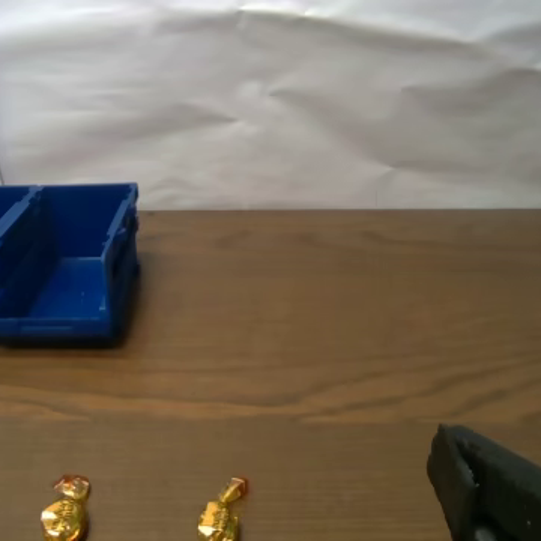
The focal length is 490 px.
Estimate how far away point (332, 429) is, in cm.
31.4
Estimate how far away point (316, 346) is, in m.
0.39
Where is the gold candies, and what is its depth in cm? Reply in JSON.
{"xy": [66, 513], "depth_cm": 26.2}
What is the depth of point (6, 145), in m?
0.55
